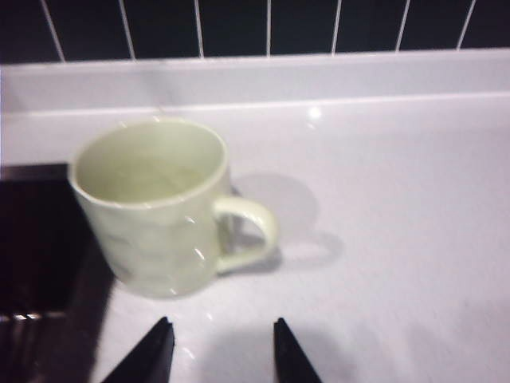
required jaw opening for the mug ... 8 cm.
